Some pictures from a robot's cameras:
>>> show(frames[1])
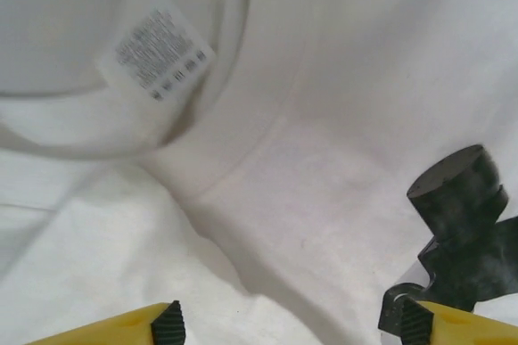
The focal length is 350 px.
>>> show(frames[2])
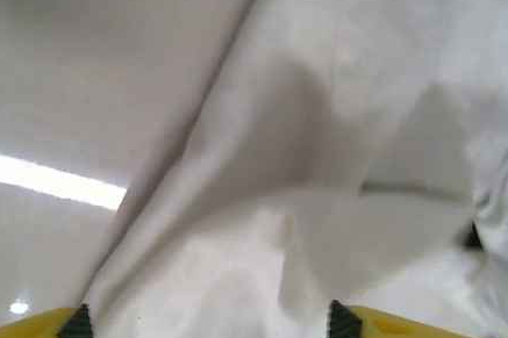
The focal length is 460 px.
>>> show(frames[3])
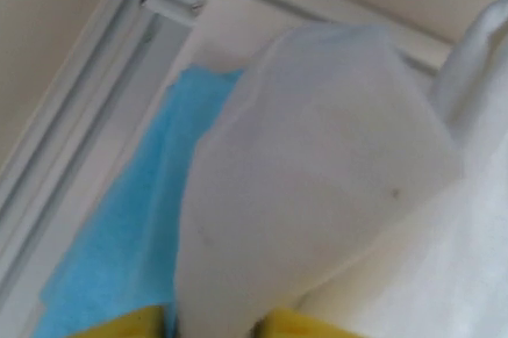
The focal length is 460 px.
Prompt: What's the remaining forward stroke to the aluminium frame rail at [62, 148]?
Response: 20.6 cm or so.

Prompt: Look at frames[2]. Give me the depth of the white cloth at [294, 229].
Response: Maybe 20.1 cm.

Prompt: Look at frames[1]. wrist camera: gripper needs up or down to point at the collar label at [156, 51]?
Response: In the picture, up.

